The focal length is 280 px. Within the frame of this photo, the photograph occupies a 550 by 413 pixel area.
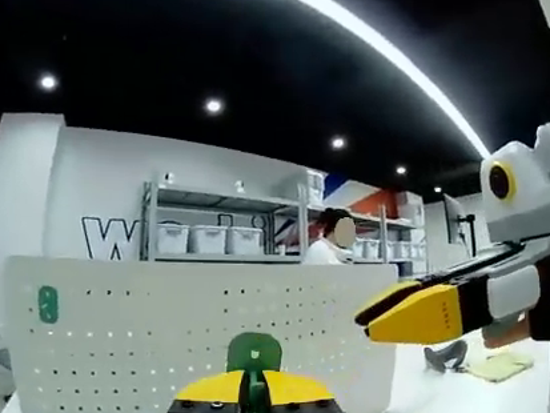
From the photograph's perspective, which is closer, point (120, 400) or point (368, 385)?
point (120, 400)

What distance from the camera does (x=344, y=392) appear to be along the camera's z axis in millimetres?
444

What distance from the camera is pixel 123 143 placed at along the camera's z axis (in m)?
2.58

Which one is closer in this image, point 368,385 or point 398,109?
point 368,385

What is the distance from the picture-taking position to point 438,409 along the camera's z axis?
46.8 centimetres

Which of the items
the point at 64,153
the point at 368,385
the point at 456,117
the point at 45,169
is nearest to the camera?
the point at 368,385

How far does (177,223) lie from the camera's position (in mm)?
2726

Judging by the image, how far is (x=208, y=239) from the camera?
229.7 centimetres

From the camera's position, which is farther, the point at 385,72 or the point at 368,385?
the point at 385,72

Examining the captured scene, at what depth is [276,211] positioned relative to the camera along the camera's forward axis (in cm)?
323.6

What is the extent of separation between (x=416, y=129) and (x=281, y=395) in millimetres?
4177

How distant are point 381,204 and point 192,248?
3703mm

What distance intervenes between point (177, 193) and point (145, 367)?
2.17 metres

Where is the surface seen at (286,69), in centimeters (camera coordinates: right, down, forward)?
(14.5, -137.9, 260.4)

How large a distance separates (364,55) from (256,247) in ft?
7.04

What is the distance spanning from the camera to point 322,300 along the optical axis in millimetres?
452

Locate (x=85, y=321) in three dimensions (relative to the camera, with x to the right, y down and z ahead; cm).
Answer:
(-22.0, 13.0, 25.3)

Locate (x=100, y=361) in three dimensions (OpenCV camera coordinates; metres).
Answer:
(-0.206, 0.181, 0.249)

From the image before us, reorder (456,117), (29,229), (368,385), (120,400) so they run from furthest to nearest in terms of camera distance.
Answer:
(456,117) > (29,229) > (368,385) > (120,400)

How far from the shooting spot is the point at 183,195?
236.3cm

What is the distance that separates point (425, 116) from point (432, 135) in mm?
523

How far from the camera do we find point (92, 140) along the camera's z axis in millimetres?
2395

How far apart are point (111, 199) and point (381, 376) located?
2.67 meters
